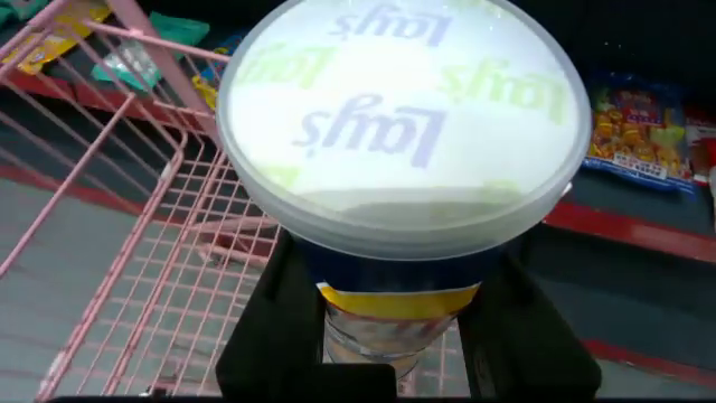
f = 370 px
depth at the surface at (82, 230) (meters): 1.05
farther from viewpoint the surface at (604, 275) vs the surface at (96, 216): surface at (96, 216)
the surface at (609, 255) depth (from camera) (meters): 0.93
